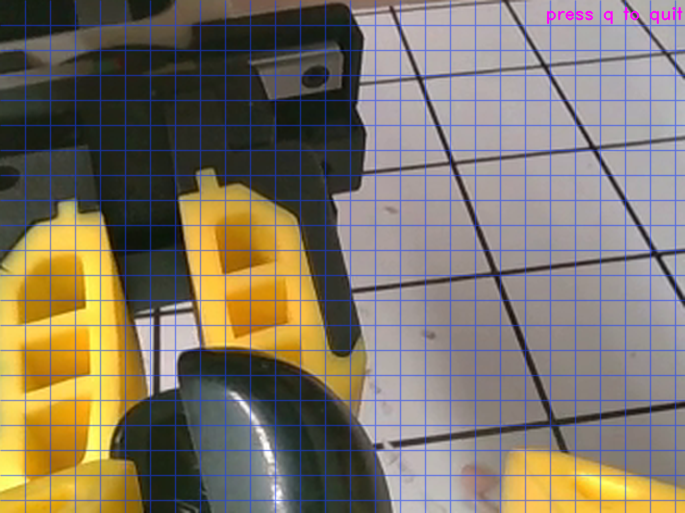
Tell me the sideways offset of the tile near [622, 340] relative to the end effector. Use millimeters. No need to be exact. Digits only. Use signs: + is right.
173

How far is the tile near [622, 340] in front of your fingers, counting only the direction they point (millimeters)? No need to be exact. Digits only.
287

